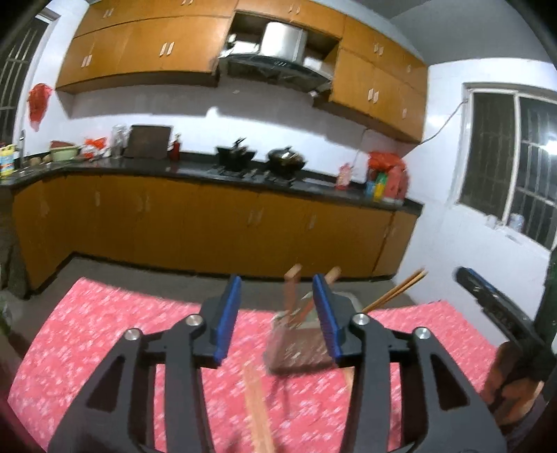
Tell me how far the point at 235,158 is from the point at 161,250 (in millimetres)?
844

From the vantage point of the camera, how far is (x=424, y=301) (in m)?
1.576

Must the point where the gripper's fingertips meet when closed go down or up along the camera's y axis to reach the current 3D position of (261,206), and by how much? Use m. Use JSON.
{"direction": "up", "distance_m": 0.172}

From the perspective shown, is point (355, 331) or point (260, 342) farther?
point (260, 342)

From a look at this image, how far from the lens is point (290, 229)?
1.515 metres

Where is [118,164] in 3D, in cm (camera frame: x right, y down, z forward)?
(-114.3, -44.9, 117.5)

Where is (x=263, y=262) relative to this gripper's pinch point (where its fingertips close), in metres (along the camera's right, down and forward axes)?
(-0.109, 0.229, 1.444)

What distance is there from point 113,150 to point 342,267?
7.514ft

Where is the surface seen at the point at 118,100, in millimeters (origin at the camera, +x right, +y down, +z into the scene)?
(-1482, -1181, 1311)

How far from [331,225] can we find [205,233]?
2.991 ft

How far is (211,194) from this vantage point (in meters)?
1.304

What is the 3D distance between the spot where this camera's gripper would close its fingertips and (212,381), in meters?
0.278

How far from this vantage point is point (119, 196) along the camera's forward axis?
3.751ft

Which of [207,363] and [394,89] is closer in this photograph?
[207,363]

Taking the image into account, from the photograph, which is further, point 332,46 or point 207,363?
point 332,46

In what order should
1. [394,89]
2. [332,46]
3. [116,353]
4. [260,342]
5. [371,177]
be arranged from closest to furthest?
[116,353] < [260,342] < [332,46] < [394,89] < [371,177]

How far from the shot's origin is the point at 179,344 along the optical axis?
0.065 m

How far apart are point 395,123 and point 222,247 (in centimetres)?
184.5

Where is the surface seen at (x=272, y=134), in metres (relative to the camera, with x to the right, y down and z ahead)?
(-0.047, -0.823, 1.782)

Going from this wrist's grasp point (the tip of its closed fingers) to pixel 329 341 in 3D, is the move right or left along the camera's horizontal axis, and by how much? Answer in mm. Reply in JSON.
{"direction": "right", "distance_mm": 22}

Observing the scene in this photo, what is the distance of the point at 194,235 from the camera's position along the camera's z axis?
4.518 feet

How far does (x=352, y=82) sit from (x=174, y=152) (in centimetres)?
159.7

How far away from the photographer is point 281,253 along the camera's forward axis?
1.577 m

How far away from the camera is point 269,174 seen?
1574 mm

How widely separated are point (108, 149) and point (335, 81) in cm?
203.4

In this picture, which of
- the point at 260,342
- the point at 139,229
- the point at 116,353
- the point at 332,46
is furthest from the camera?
the point at 332,46

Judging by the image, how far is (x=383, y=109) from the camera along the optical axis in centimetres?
152.6
